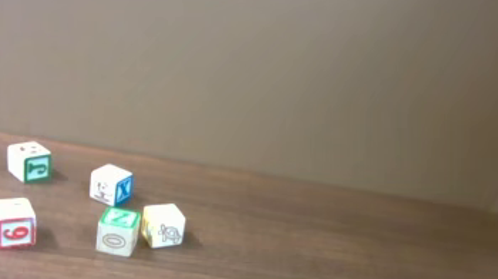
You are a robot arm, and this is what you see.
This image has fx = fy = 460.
To shift the view from the white cube at pixel (x=13, y=217) toward the green-faced cube at pixel (x=120, y=221), should the camera pan left or right?
Right
To touch the green-faced cube at pixel (x=120, y=221) and then the white cube at pixel (x=13, y=217), should the gripper travel to the left or right?
Left
